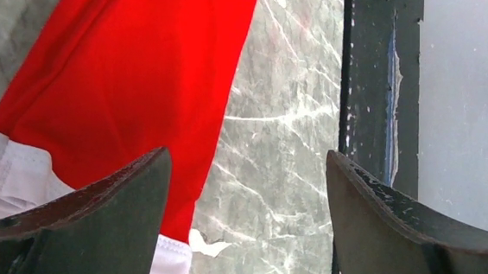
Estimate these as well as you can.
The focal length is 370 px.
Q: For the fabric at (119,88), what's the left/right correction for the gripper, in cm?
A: left by 6.1 centimeters
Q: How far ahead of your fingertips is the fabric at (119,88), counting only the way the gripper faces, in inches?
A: ~1.5 inches
